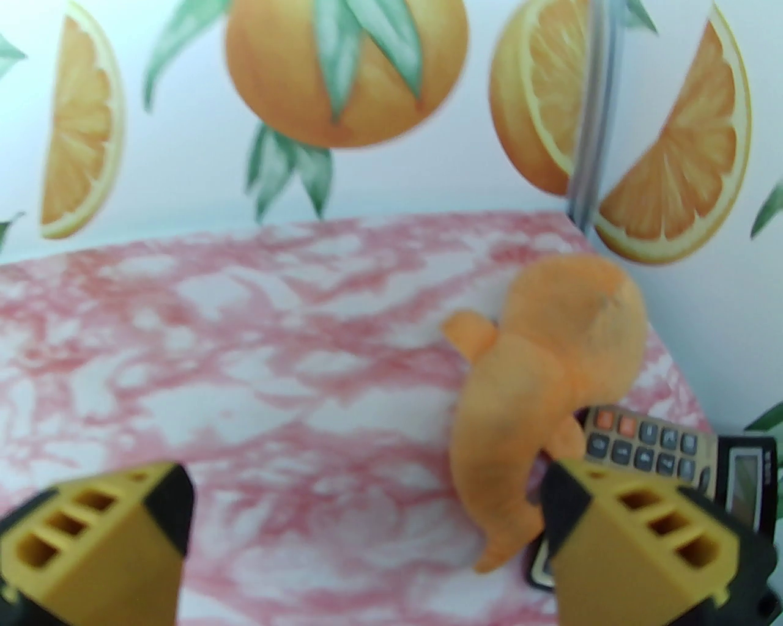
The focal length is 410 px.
Operator: Which lateral direction increases the gripper's distance from the calculator seen at [664, 453]?
a) right
b) left
Robot: b
Operator: Which lateral direction in the image, right or left, should the orange plush toy seen at [564, 348] be shifted to align with the gripper?
a) left
b) right
Robot: a
Operator: On screen, relative to the calculator seen at [664, 453], is the orange plush toy seen at [564, 348] up or down?
a) down
b) up
Robot: b
